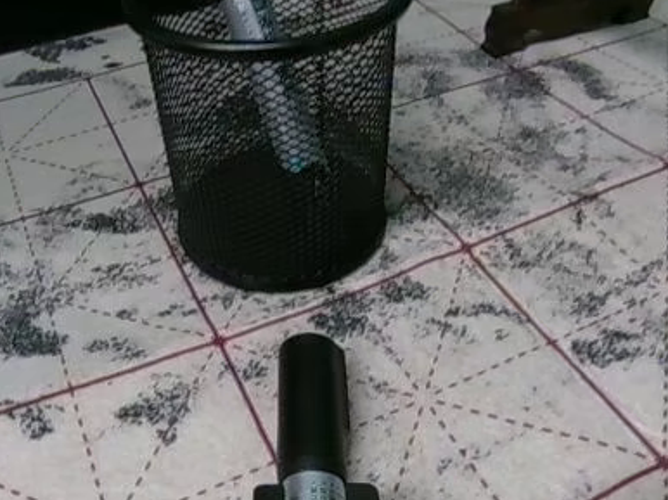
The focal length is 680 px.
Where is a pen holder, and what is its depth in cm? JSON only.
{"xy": [274, 125], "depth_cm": 20.0}
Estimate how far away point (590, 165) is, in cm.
28.8
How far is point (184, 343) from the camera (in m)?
0.233
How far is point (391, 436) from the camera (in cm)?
20.5
